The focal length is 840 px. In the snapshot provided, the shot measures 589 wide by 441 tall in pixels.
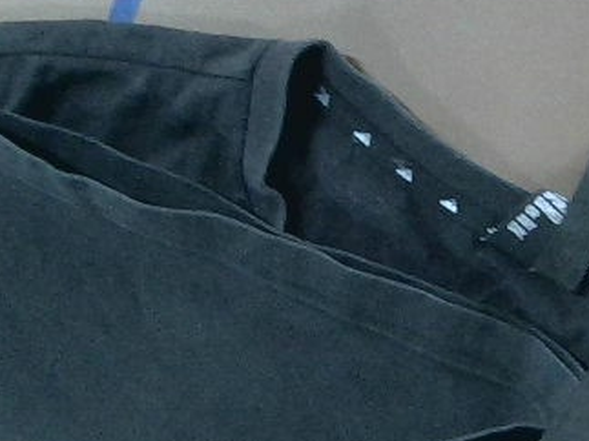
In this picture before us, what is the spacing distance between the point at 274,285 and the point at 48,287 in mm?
89

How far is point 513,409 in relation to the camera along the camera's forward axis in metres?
0.288

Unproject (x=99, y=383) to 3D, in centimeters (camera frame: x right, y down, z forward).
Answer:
(-7.4, 6.2, 33.1)

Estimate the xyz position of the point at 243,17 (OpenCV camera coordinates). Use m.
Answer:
(-0.019, -0.076, 0.316)

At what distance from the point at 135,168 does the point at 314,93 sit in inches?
2.88

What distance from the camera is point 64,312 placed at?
33.3cm

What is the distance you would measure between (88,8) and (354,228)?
133 mm

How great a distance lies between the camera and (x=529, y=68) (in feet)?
0.965

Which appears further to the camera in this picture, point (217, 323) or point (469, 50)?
point (217, 323)

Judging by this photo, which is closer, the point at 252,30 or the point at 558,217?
the point at 558,217

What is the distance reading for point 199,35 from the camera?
0.313 m

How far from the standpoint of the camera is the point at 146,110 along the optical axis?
1.049 feet

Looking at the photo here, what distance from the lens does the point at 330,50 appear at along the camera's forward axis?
30.0 cm

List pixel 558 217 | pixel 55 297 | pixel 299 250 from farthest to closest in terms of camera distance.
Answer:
pixel 55 297, pixel 299 250, pixel 558 217

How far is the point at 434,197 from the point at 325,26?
2.97 inches

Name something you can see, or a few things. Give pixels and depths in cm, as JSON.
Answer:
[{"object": "collar", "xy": [276, 128], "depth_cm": 30.7}]

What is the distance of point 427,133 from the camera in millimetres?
295

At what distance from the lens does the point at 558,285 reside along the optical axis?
0.289 metres
